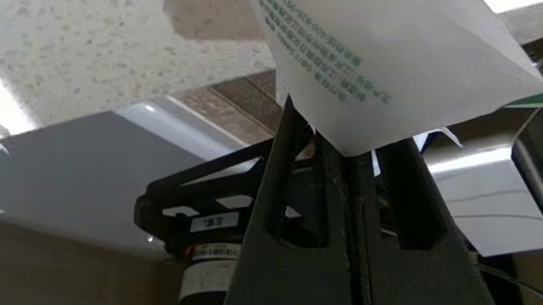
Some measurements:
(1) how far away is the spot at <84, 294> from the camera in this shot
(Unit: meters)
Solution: 1.630 m or so.
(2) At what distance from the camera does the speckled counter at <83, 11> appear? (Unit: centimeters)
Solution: Roughly 15.5 cm from the viewpoint.
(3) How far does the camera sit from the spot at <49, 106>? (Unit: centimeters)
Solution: Its depth is about 21.3 cm.
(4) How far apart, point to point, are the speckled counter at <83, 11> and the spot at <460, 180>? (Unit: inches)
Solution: They're about 8.6 in apart.
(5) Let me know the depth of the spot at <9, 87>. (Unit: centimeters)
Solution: I'd say 19.8 cm.
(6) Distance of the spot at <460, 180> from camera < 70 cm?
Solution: Yes.
